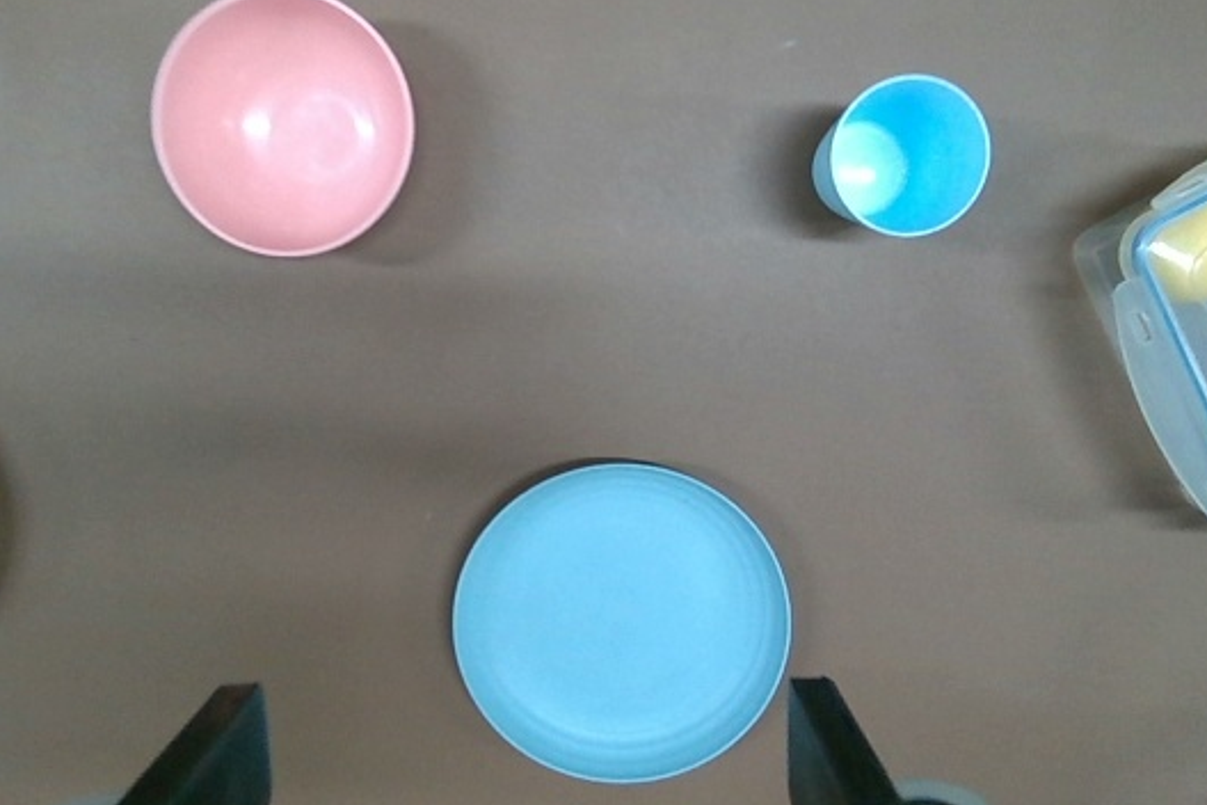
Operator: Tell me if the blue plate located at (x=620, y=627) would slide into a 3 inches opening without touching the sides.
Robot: no
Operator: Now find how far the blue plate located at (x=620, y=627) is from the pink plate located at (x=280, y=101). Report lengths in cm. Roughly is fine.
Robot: 36 centimeters
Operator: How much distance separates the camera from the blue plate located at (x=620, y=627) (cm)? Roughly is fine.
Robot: 54 centimeters
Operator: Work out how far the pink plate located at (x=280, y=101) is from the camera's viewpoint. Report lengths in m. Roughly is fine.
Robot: 0.48 meters
